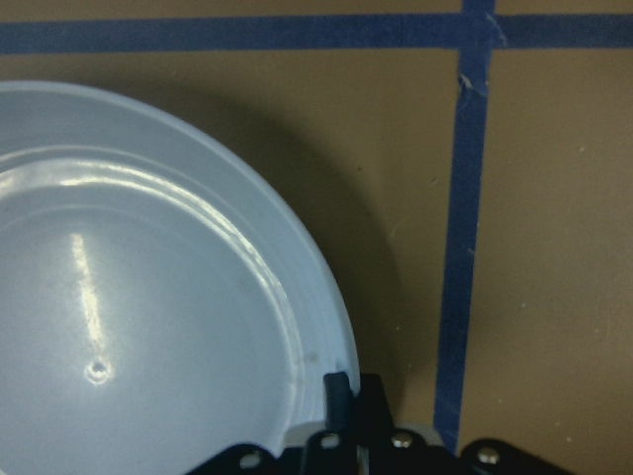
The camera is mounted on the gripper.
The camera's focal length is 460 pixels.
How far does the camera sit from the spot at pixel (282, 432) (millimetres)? 168 millimetres
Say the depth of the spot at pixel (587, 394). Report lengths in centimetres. 16.5 centimetres
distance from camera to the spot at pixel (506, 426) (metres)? 0.170 metres
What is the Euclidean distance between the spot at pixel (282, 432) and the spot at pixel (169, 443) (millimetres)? 45 millimetres
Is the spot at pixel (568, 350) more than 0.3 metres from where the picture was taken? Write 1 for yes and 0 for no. 0
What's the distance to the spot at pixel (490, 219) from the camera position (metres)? 0.152 metres
